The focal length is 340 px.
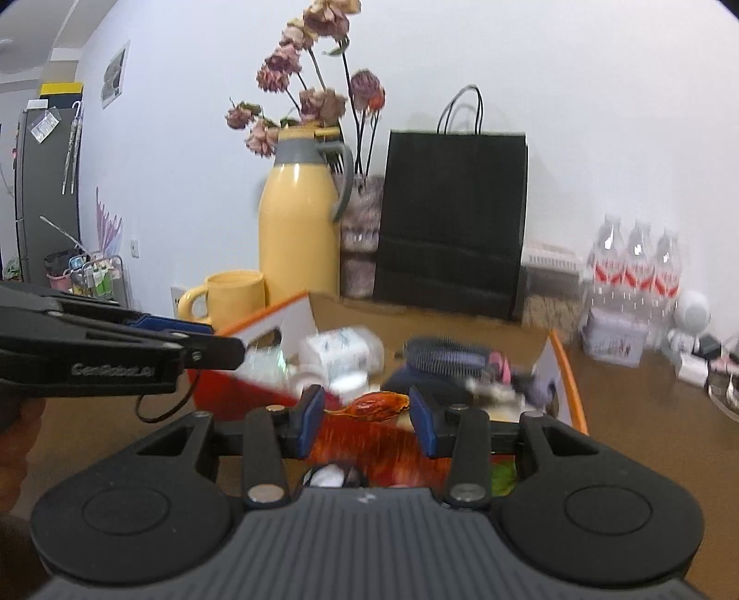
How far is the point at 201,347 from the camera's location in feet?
0.492

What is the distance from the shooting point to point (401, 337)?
0.438 metres

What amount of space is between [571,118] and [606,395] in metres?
0.481

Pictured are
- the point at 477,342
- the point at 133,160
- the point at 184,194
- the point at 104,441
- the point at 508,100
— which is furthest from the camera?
the point at 133,160

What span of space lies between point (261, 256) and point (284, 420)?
1.593 ft

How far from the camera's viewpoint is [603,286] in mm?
495

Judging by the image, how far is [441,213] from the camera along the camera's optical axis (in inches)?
21.85

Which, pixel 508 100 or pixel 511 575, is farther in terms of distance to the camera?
pixel 508 100

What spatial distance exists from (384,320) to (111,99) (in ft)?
6.700

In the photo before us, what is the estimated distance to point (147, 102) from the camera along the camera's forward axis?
3.558 feet

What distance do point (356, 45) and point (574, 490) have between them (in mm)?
869

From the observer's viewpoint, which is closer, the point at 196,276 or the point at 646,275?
the point at 646,275

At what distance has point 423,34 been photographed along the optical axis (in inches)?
21.87

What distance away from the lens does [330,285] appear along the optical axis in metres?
0.570

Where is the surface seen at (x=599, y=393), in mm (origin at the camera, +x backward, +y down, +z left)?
(-360, 109, -295)

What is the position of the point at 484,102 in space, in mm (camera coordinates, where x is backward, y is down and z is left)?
(-552, -397, -222)

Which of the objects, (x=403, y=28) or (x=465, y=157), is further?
(x=403, y=28)

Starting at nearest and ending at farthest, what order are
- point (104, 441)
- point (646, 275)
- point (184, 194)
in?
point (104, 441) < point (646, 275) < point (184, 194)

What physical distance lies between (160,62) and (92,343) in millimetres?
1627

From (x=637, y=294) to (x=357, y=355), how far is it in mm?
492

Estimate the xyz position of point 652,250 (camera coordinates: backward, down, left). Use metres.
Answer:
(-0.453, -0.104, -0.506)

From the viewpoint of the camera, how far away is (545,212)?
0.561 meters

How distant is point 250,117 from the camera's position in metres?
0.627
